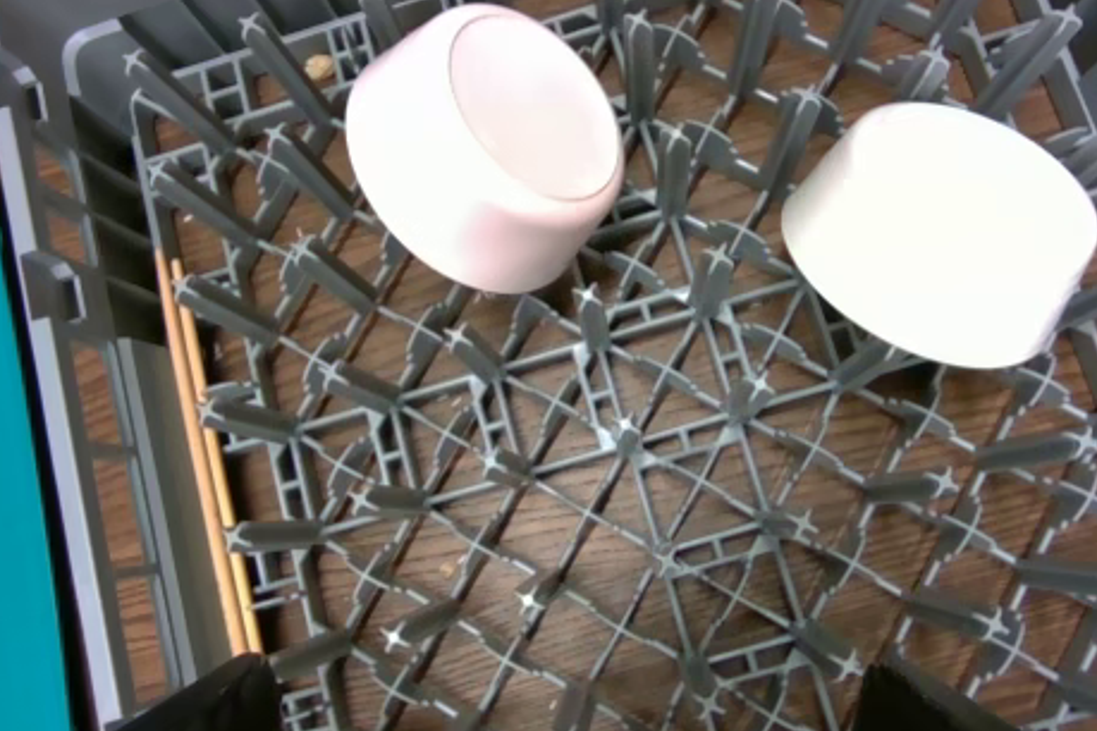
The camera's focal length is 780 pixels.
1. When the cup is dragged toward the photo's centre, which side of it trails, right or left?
right
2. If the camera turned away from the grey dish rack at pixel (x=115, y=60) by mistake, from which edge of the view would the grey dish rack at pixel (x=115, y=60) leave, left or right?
left
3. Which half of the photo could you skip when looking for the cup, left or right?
left
